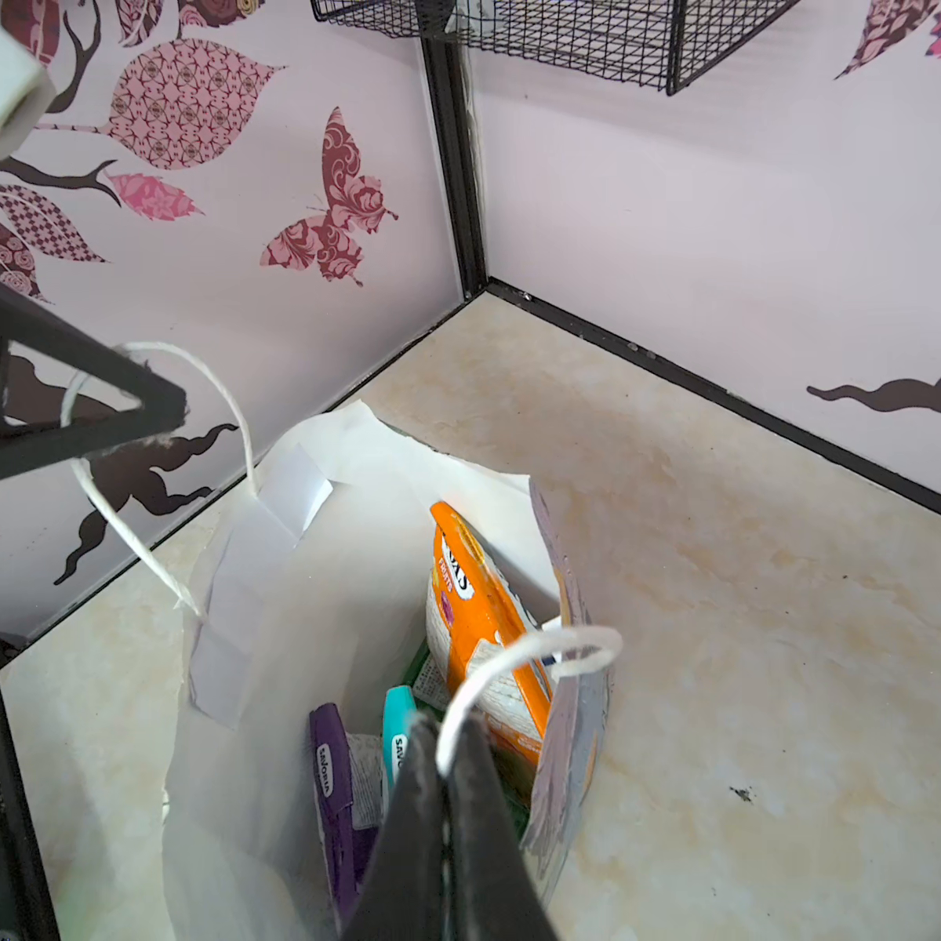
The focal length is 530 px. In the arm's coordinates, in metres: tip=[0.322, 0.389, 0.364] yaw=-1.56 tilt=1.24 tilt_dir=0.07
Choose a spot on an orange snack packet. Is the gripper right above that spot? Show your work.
Orange snack packet: pixel (478, 619)
Where the gripper would land: (531, 919)
Error right in the image ≈ -0.006 m
Error up in the image ≈ 0.099 m
Image right, in the arm's axes = (cos(yaw), sin(yaw)) = (cos(-1.56), sin(-1.56)) = (0.011, -1.000)
Image up, in the arm's axes = (-sin(yaw), cos(yaw)) = (1.000, 0.011)
Move = error right × image right + error up × image up = -0.006 × (0.011, -1.000) + 0.099 × (1.000, 0.011) = (0.099, 0.007) m
New position = tip + move = (0.322, 0.389) + (0.099, 0.007) = (0.421, 0.396) m
Length of the move = √(0.099² + 0.007²) = 0.099 m
Lined up (within 0.02 m)? 0.099 ≥ 0.02, so no
